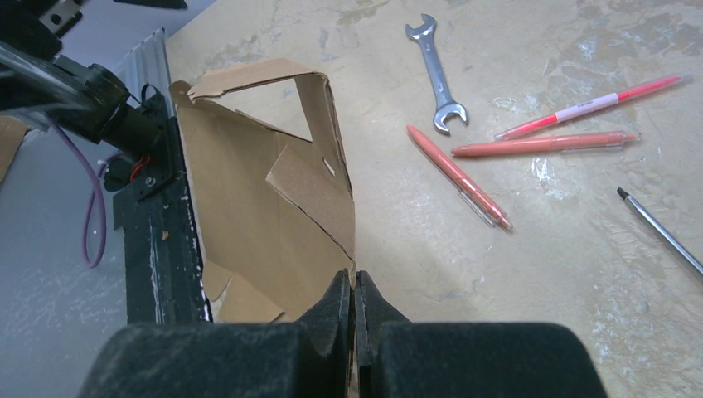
As the crow flies, the steel wrench seen at (437, 75) to the screwdriver seen at (663, 232) is 0.25 m.
The spot at (74, 354) sits 0.44 m from the camera.
From the viewpoint of this photo, the spot at (669, 185) is 0.27 m away.
The screwdriver seen at (663, 232) is at a depth of 0.25 m.
Of the steel wrench seen at (437, 75) and the spot at (2, 139), the camera is farther from the spot at (2, 139).
